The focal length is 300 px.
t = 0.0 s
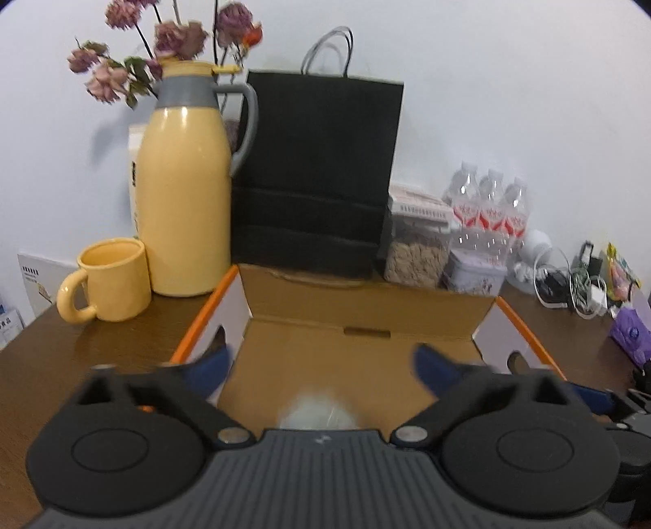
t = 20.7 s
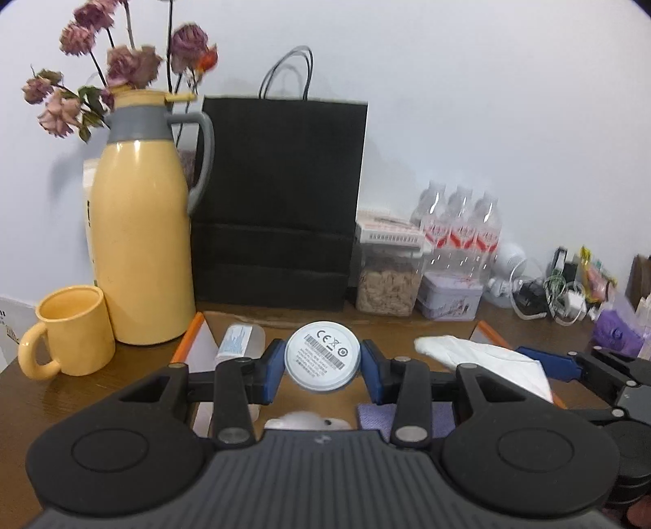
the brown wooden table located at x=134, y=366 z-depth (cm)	29.6
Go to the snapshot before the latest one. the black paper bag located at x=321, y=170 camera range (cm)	45.7
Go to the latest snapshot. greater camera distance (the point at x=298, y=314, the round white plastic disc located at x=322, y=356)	point at x=298, y=314
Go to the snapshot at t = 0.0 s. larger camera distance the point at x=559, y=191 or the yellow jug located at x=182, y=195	point at x=559, y=191
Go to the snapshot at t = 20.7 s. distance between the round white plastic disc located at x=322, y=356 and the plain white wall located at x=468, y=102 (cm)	59.7
